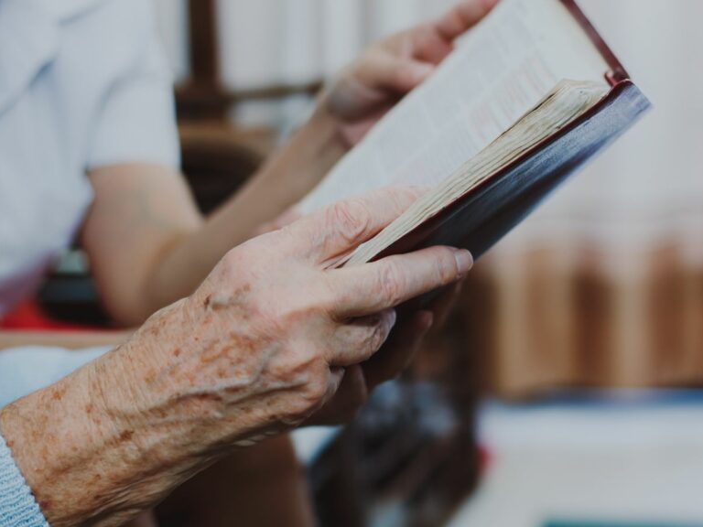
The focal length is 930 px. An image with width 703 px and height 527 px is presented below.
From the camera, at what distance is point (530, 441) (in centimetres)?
184

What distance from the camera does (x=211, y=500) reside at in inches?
28.7

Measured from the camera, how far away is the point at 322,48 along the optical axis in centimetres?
186

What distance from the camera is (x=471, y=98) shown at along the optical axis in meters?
0.63

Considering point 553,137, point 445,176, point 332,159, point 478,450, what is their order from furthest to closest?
point 478,450
point 332,159
point 445,176
point 553,137

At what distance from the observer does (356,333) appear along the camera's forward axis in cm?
46

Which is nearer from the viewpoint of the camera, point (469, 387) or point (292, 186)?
point (292, 186)

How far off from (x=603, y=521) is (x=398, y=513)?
1.13ft

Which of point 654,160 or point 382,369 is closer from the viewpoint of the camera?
point 382,369

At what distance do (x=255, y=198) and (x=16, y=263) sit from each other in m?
0.25

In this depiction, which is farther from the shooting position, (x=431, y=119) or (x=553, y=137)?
(x=431, y=119)

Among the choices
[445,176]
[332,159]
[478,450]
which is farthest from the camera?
[478,450]

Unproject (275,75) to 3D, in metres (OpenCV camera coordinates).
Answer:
(-0.16, -0.39, 1.91)

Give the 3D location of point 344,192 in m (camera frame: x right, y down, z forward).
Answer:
(0.00, -0.05, 0.67)

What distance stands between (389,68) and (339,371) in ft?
1.13

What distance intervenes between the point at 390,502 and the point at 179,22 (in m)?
1.17

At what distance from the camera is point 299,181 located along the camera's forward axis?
0.80 m

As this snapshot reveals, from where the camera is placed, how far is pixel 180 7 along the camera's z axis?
202cm

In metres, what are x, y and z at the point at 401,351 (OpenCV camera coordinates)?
(0.03, 0.06, 0.59)

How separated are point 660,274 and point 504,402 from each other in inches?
16.4

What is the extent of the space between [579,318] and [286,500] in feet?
4.14

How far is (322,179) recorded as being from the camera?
0.80 meters

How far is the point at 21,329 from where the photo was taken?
878 millimetres
